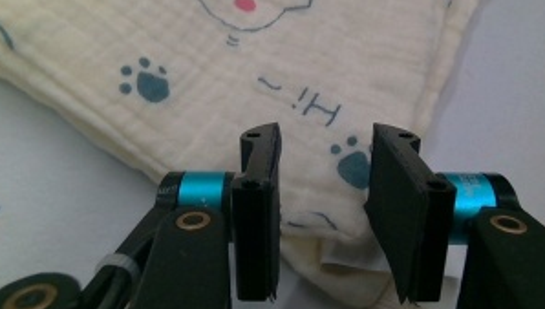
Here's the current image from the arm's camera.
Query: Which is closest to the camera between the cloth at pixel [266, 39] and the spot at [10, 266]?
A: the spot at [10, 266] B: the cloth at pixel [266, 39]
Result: A
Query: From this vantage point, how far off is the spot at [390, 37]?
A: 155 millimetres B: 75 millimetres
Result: A
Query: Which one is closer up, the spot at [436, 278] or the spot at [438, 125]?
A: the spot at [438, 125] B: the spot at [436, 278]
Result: B
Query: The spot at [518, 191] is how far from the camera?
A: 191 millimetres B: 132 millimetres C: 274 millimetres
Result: B
